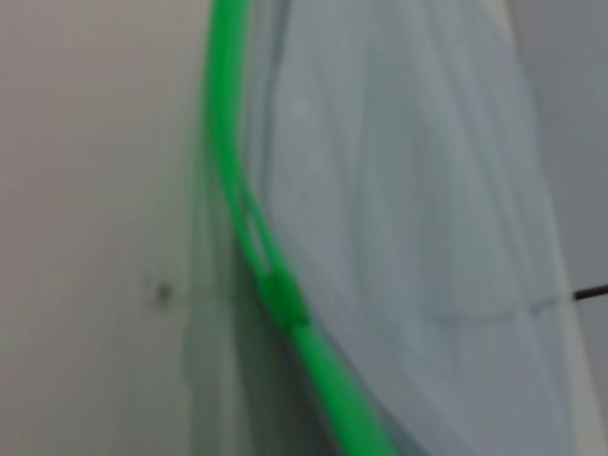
The spot at pixel [566, 252] — depth? No need to be exact. -> 43 cm
The spot at pixel [586, 111] — depth? No need to be exact. -> 44 cm
The spot at pixel [576, 6] — depth? No need to be exact. -> 44 cm
The spot at pixel [604, 25] — depth? No need to be exact. -> 43 cm
The spot at pixel [568, 78] — depth? No need to be exact. -> 44 cm
The spot at pixel [601, 278] — depth? No need to be exact. -> 42 cm
Now find how far the spot at pixel [568, 78] is from the spot at pixel [560, 38]. No need to be exact. -> 2 cm
What distance separates the spot at pixel [560, 38] from the camera? No need to be exact. -> 45 cm
